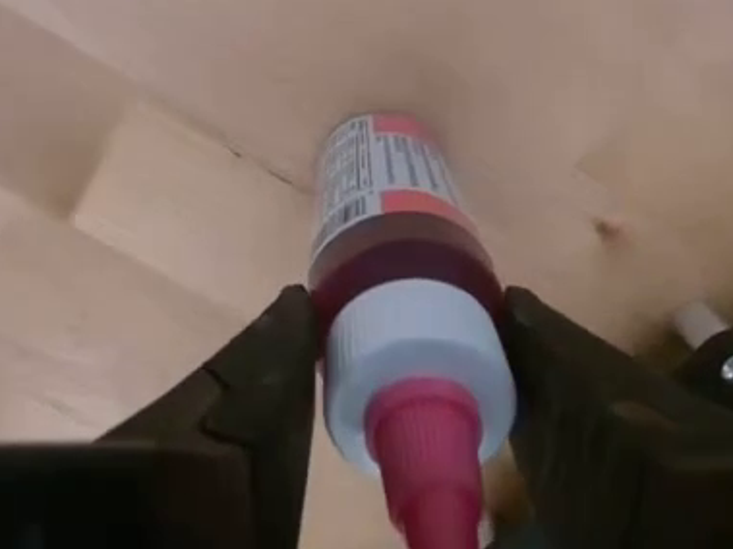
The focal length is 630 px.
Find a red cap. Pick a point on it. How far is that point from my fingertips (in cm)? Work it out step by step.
Where the fingertips would meet: at (414, 331), depth ≈ 10.9 cm
Red cap: at (424, 432), depth ≈ 8.0 cm
Ahead = object depth − fingertip depth = 8.0 − 10.9 = -2.9 cm
Right of the fingertips ≈ -0.2 cm
Down from the fingertips ≈ 0.8 cm
Distance = √(ahead² + right² + down²) = √((-2.9)² + (-0.2)² + 0.8²) = 3.0 cm
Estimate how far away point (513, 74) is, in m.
0.184
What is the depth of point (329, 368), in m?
0.091
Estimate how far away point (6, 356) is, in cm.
22.5
